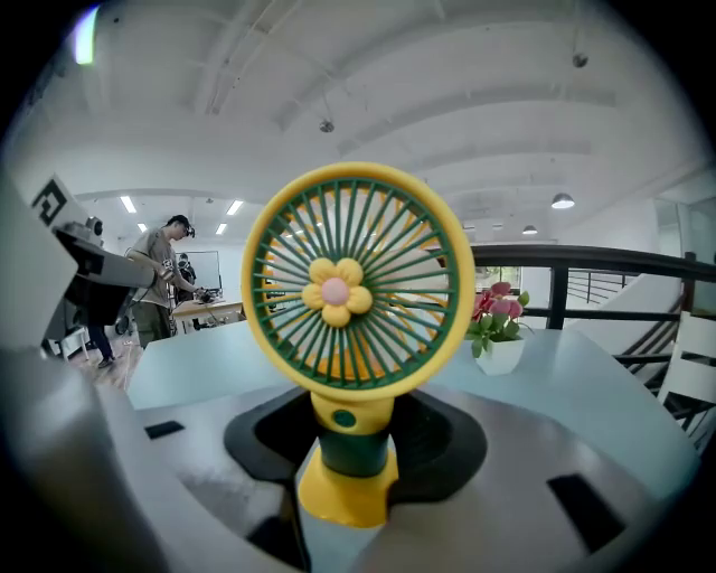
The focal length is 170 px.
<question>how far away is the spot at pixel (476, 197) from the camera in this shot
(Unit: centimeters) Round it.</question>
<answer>424 cm</answer>
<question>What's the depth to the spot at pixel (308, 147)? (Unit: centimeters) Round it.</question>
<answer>250 cm</answer>
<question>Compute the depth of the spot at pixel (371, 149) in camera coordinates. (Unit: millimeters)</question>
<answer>2956 mm</answer>
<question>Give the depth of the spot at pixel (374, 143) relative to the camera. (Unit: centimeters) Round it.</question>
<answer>279 cm</answer>
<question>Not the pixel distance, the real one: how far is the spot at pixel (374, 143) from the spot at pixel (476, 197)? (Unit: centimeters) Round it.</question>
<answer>367 cm</answer>
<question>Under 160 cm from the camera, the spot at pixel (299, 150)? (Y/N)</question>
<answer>N</answer>
